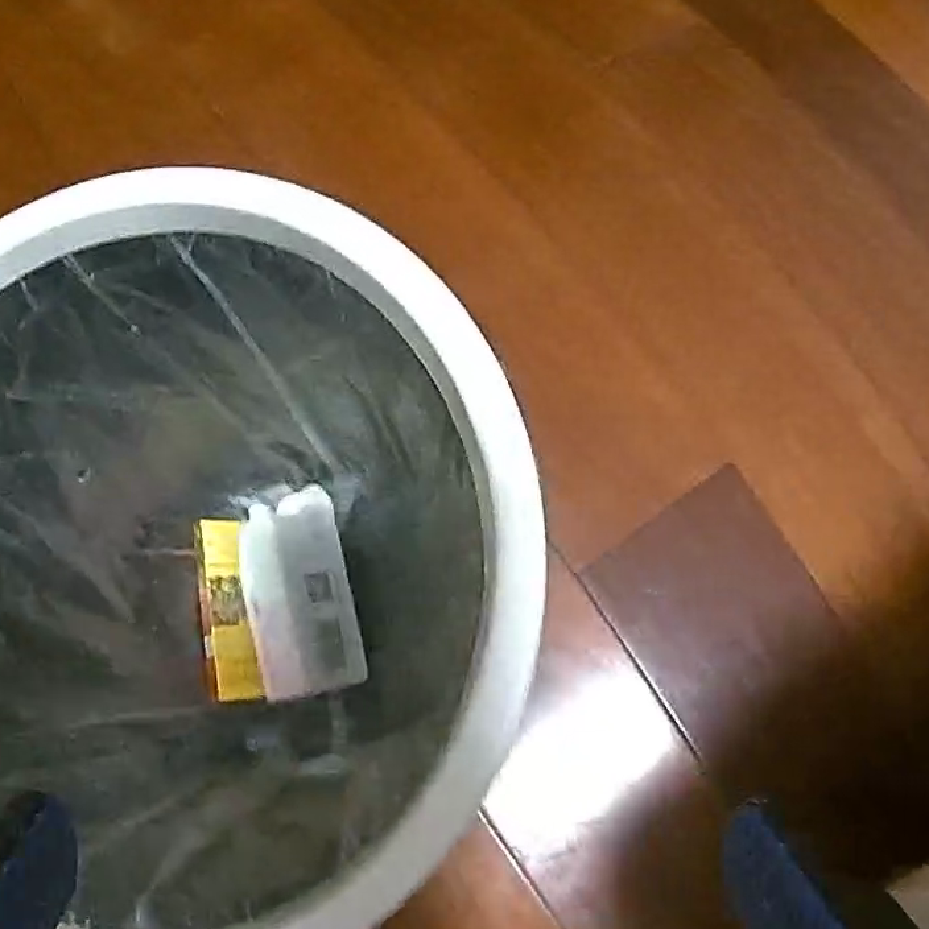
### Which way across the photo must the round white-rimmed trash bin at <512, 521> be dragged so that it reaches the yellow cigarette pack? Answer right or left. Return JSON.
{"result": "left"}

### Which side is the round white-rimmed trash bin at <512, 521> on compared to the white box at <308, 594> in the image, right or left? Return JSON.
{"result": "right"}

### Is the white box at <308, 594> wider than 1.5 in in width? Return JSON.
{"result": true}

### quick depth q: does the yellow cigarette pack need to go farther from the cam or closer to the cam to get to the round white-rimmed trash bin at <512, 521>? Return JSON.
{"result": "closer"}

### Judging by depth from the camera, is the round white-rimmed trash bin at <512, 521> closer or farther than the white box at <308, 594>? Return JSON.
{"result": "closer"}

